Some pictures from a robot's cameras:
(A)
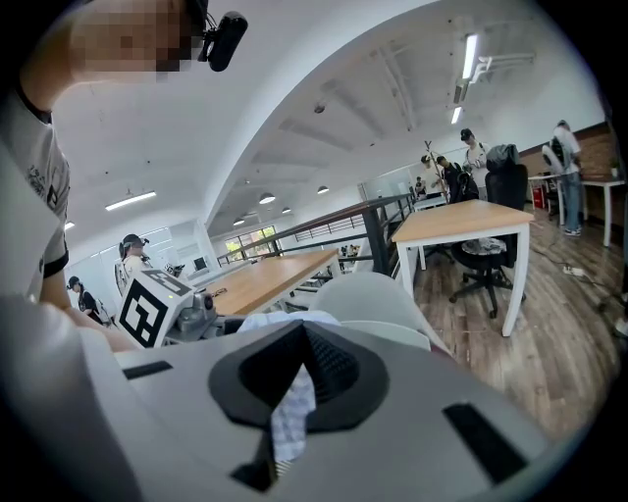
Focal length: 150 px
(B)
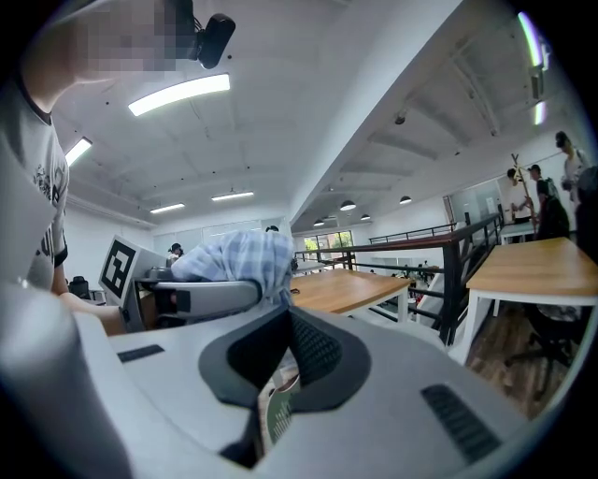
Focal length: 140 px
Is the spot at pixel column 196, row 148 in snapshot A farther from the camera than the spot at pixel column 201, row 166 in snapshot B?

Nope.

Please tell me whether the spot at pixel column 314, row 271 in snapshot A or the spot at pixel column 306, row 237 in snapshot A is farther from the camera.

spot at pixel column 306, row 237 in snapshot A

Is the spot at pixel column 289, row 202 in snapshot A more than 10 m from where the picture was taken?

Nope.

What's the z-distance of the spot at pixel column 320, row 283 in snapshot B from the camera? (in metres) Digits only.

1.14

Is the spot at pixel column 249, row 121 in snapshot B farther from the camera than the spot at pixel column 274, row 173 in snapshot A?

Nope.

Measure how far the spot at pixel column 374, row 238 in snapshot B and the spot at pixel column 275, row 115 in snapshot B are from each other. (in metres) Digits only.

7.19

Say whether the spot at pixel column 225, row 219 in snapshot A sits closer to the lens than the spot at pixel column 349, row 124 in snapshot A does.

Nope.

